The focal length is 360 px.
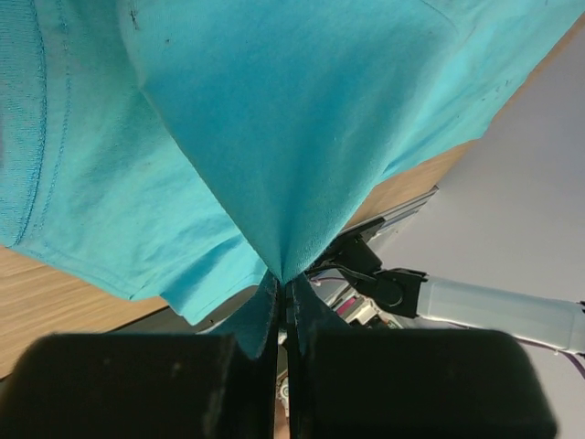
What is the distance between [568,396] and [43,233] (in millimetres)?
861

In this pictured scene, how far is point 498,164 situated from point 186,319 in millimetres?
609

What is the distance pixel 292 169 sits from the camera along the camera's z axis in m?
0.15

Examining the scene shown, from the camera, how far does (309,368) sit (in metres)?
0.04

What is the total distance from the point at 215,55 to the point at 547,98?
2.089 feet

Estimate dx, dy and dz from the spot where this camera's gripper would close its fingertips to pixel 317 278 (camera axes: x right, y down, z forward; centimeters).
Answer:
(4.6, 8.1, 47.9)

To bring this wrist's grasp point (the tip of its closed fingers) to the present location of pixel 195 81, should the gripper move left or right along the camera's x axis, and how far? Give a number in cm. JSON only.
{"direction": "left", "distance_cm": 3.8}

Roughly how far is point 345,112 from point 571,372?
0.76 metres

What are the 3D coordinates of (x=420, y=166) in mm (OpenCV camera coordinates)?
(195, -83, 546)

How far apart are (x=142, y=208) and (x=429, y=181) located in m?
0.58

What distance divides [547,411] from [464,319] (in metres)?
0.50

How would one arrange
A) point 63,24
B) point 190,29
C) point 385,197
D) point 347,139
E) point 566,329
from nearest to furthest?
1. point 63,24
2. point 190,29
3. point 347,139
4. point 566,329
5. point 385,197

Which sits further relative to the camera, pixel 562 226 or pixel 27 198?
pixel 562 226

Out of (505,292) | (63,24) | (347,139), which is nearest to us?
(63,24)

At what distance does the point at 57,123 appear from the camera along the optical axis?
0.14 metres

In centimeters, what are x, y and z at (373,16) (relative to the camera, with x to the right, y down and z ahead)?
(4.2, -10.8, 18.8)

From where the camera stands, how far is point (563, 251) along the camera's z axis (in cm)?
62.7

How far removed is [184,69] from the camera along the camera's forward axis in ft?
0.48

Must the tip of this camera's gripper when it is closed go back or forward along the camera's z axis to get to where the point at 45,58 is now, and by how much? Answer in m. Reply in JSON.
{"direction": "back", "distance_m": 0.032}

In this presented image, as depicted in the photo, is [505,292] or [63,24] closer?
[63,24]

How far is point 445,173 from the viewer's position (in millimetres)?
737

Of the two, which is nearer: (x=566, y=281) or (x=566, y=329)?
(x=566, y=329)

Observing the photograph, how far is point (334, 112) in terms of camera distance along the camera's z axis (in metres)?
0.17

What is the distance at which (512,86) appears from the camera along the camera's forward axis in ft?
1.68

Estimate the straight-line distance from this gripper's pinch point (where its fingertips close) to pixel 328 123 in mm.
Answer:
68

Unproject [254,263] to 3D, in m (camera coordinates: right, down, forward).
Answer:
(-0.043, 0.047, 0.403)

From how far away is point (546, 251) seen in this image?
2.121 ft
